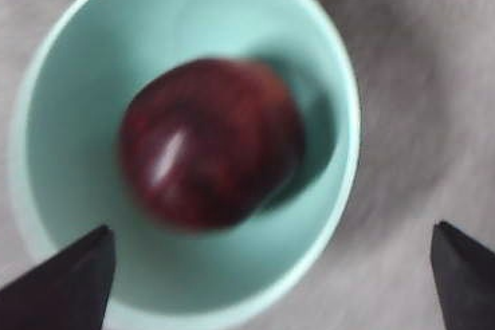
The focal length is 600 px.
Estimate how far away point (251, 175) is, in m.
0.192
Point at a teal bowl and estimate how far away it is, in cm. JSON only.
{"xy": [173, 7], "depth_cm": 21.3}
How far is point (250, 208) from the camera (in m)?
0.198
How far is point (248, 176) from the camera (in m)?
0.192
